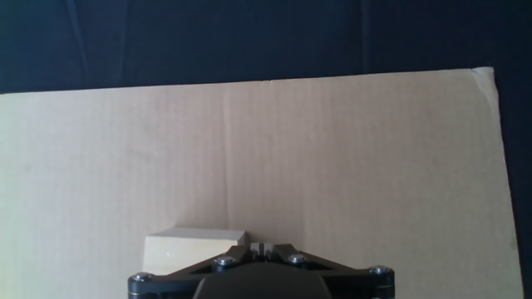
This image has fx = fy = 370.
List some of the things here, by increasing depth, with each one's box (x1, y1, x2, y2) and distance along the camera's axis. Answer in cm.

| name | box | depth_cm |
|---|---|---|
| light wooden block | [143, 228, 246, 275] | 23.4 |
| brown cardboard sheet | [0, 68, 523, 299] | 29.1 |

